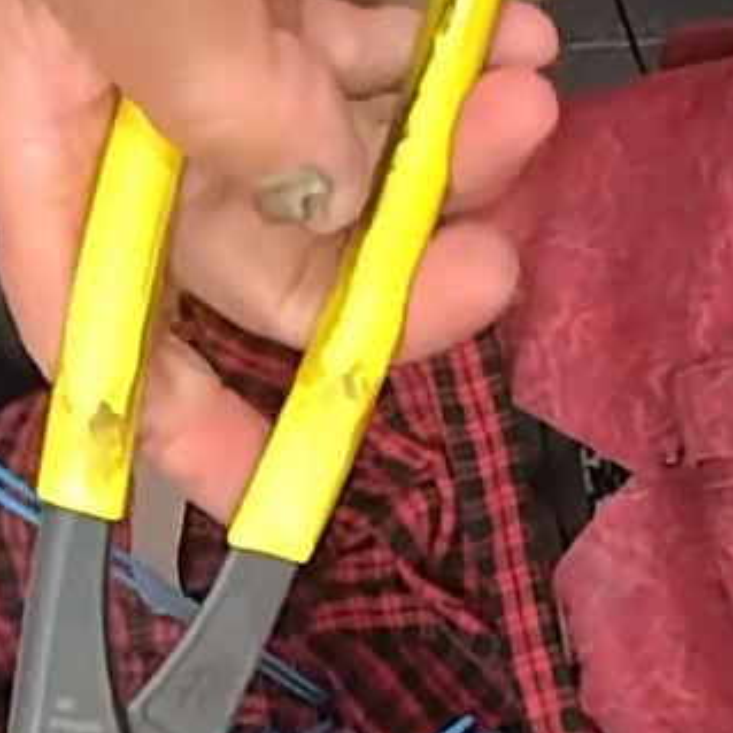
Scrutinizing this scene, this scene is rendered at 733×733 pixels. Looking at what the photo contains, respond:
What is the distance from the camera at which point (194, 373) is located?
8.58 inches

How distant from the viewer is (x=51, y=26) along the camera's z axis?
182 millimetres

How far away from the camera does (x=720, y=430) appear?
12.76 inches

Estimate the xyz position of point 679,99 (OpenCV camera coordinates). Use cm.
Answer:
(12.6, -10.8, 51.9)

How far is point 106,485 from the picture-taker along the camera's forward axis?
0.197 metres

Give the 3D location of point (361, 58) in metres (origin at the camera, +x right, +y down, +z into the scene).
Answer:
(-0.001, -0.056, 0.229)

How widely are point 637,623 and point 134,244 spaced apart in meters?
0.300

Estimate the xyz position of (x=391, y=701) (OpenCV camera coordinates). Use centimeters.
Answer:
(1.0, 13.1, 51.5)

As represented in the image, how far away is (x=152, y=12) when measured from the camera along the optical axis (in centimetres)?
17.2

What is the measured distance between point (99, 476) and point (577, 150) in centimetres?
36.7

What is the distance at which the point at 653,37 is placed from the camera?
1.227 m

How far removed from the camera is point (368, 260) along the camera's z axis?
0.681ft

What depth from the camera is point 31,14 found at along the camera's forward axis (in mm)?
181

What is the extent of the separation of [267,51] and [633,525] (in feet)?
0.975

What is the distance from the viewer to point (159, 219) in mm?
194

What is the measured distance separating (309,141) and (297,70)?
1.0 centimetres
